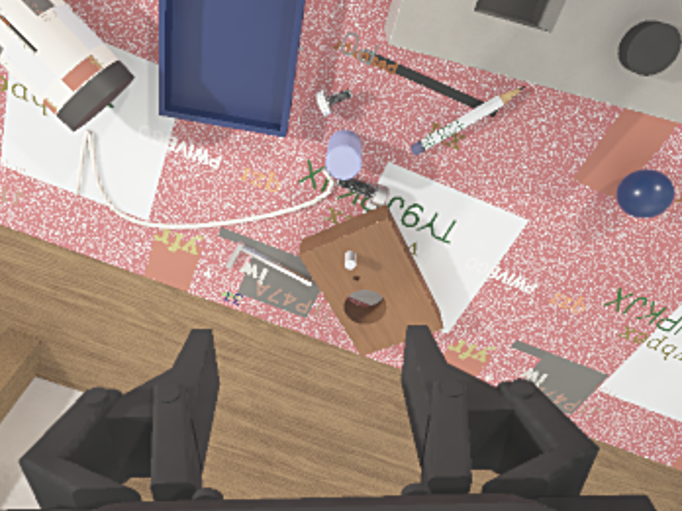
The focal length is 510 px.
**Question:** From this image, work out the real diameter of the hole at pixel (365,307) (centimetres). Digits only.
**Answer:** 4.0

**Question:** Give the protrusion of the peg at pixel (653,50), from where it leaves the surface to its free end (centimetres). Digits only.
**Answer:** 1.2

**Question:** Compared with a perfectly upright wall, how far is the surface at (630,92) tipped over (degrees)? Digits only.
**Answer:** 90

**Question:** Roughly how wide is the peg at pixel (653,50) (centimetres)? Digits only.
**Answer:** 3.0

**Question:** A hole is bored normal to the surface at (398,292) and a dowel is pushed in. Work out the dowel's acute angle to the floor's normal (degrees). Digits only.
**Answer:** 0

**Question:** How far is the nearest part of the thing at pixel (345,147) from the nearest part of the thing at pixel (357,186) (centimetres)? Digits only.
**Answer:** 0.8

